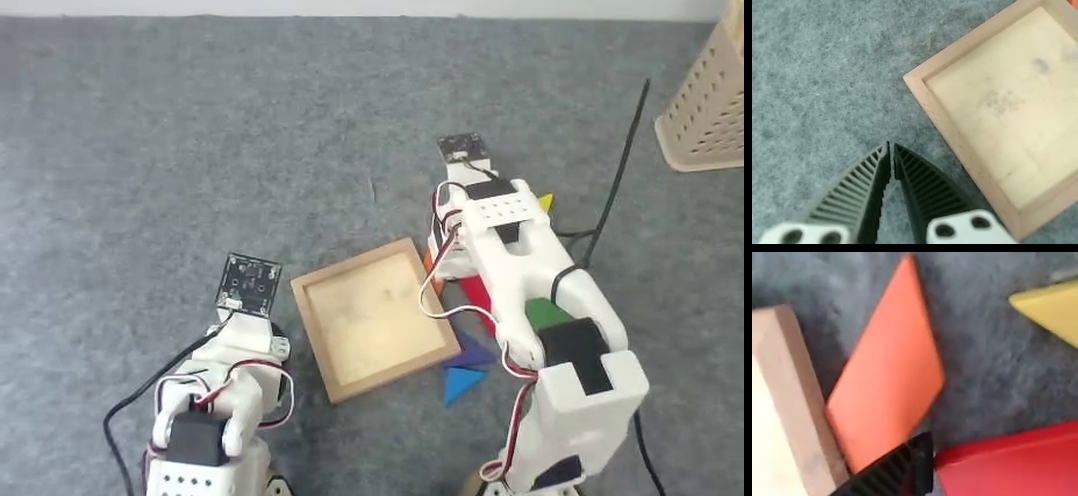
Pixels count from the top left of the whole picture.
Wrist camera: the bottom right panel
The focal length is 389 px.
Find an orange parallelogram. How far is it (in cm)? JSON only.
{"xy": [888, 385], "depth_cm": 10.6}
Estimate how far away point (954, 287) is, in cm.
10.3
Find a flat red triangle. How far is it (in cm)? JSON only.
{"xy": [1047, 479], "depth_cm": 11.2}
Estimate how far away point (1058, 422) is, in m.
0.118
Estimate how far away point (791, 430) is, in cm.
10.6
